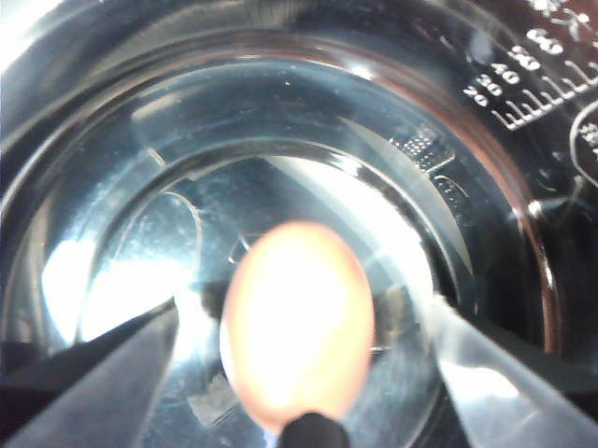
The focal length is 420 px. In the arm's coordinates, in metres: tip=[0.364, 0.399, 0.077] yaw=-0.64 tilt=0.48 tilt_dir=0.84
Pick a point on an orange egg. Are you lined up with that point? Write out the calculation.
Orange egg: at (299, 322)
Going straight down, the gripper lands at: (306, 304)
Error right in the picture ≈ -0.003 m
Error up in the picture ≈ -0.002 m
Picture right, in the arm's axes = (cos(yaw), sin(yaw)) = (cos(-0.64), sin(-0.64)) = (0.802, -0.597)
Picture up, in the arm's axes = (-sin(yaw), cos(yaw)) = (0.597, 0.802)
Move = error right × picture right + error up × picture up = -0.003 × (0.802, -0.597) + (-0.002) × (0.597, 0.802) = (-0.004, 0.000) m
Goal = tip + move = (0.364, 0.399) + (-0.004, 0.000) = (0.360, 0.399) m
Distance to move = √((-0.004)² + 0.000²) = 0.004 m
Lined up (within 0.02 m)? 0.004 < 0.02, so yes
